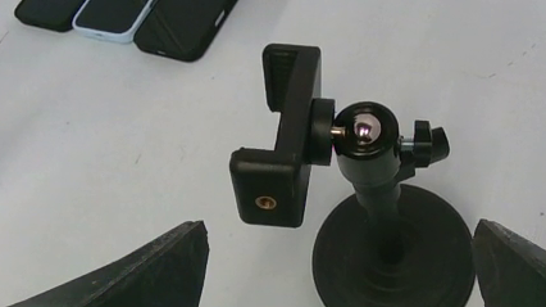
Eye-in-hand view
Lining my fingers up with the phone stand seen at (392, 262) takes a sideways move of 3.5 cm right.
In this image, the black phone seen at (196, 4) sits on the gripper's left.
Looking down the gripper's axis, the fingertips are behind the black phone seen at (196, 4) by 35.2 cm.
The remaining forward travel before the fingers are even with the phone stand seen at (392, 262) is 8.8 cm.
